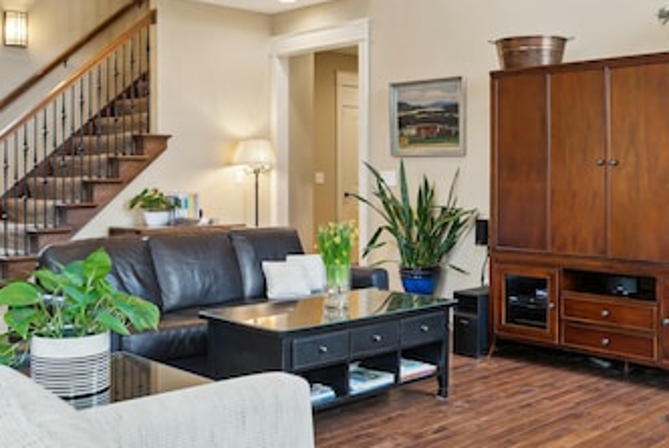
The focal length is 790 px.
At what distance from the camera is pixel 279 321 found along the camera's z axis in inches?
148

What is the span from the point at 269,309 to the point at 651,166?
232 cm

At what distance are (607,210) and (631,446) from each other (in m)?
1.56

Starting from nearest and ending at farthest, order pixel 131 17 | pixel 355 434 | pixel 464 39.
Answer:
pixel 355 434 < pixel 464 39 < pixel 131 17

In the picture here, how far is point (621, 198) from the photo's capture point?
465 centimetres

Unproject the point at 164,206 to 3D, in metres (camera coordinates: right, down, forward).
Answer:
(-1.46, -0.15, 6.72)

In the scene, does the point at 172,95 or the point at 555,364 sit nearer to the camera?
the point at 555,364

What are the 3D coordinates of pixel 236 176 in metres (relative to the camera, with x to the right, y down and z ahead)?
(-0.95, -0.46, 7.56)

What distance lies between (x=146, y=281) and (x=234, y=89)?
333cm

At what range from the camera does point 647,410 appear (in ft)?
13.7

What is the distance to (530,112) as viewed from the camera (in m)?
5.06

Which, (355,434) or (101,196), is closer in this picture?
(355,434)

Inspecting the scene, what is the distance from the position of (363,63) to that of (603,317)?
123 inches

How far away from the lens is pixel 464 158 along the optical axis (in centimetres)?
620

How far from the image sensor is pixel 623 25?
5154mm

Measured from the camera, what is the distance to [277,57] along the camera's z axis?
25.2 ft

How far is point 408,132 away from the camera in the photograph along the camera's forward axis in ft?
21.5

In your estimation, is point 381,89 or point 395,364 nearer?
point 395,364

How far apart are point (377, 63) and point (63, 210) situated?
2943 mm

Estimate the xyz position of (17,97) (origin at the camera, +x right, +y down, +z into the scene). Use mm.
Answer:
(-3071, -1221, 7498)

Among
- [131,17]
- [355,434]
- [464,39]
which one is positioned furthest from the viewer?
[131,17]

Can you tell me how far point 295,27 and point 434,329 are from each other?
4147mm

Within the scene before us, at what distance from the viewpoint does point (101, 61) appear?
7.28 metres
